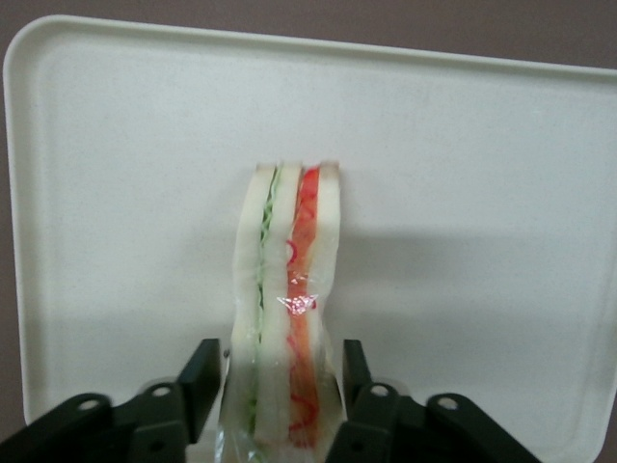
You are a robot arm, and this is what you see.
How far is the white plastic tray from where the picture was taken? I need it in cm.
23.5
